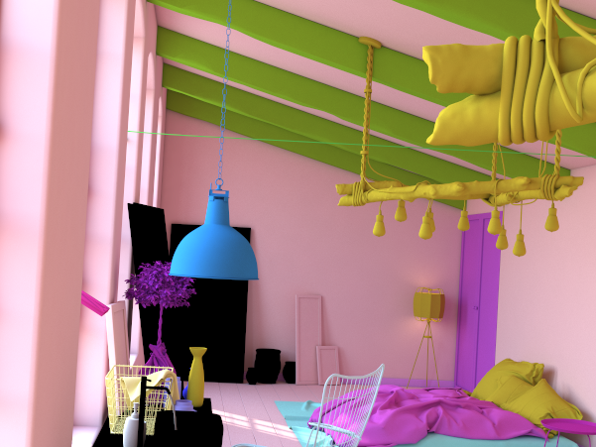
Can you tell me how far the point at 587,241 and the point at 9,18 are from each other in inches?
287

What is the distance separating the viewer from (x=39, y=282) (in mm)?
2917

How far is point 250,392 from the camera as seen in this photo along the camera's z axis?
37.8 ft

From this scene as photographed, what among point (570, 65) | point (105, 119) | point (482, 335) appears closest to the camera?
point (570, 65)

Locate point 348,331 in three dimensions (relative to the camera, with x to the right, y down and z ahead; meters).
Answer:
(0.74, 1.59, 12.93)

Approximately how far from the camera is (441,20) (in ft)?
20.4

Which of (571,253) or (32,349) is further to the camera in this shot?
(571,253)

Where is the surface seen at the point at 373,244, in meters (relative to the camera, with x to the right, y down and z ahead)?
(1.11, 0.31, 13.01)

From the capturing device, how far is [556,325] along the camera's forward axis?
9.63 m

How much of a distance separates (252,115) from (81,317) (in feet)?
19.4

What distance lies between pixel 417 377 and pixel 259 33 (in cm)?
732

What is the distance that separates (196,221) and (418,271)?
336 cm

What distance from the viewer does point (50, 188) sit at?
2.95 metres

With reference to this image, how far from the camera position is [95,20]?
3917 mm

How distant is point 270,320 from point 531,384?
435cm

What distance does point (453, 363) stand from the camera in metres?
13.1

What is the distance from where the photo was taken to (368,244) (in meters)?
13.0

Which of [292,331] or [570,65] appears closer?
[570,65]

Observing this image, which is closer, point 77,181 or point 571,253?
point 77,181

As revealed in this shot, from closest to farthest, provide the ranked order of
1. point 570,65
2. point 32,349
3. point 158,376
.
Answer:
point 570,65 < point 32,349 < point 158,376

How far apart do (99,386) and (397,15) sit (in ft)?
11.0

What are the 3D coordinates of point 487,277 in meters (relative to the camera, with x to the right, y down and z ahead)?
(2.57, 0.73, 12.00)

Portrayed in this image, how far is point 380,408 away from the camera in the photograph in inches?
339
